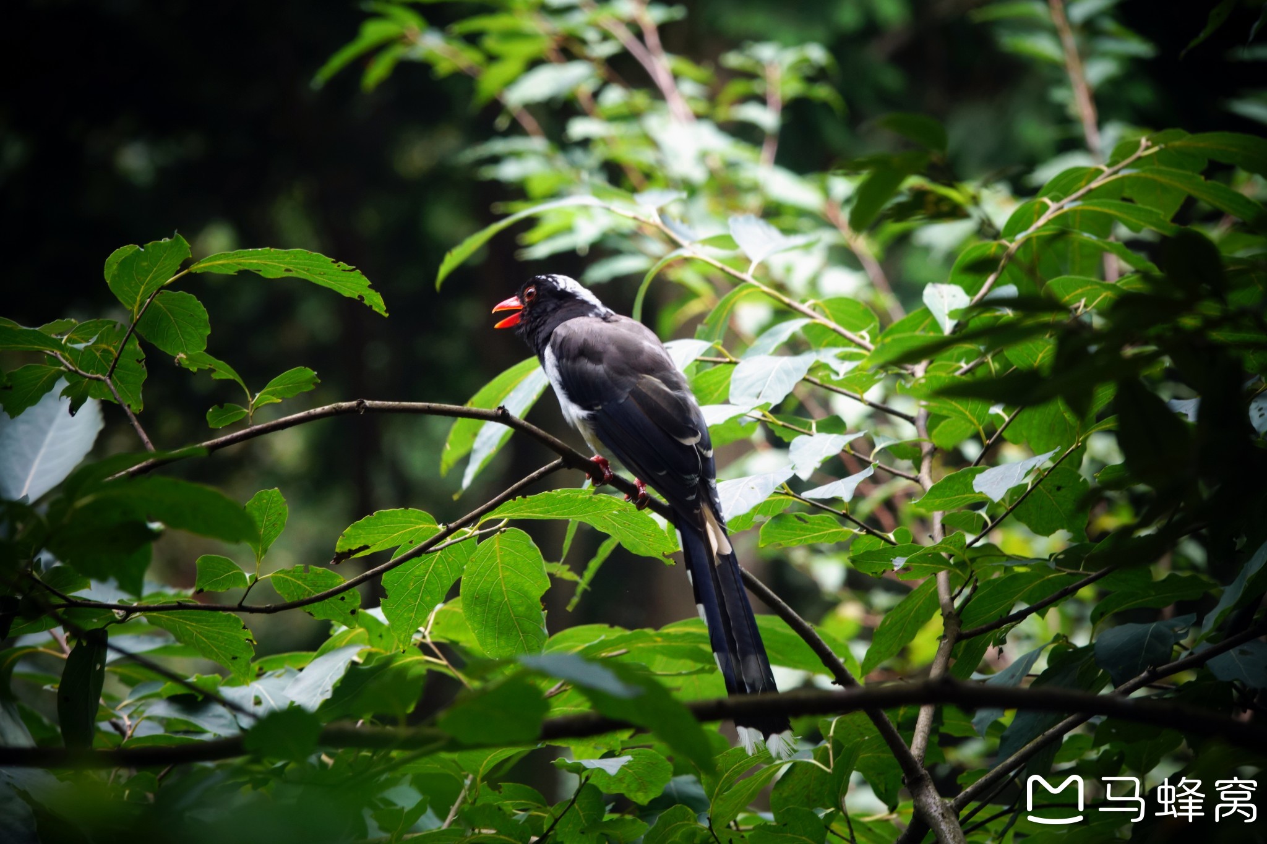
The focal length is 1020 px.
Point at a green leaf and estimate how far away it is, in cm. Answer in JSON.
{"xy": [298, 269], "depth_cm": 62.9}
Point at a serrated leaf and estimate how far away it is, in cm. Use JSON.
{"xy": [592, 515], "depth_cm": 64.6}
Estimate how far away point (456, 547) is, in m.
0.66
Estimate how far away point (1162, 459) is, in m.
0.42
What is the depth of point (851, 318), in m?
0.84
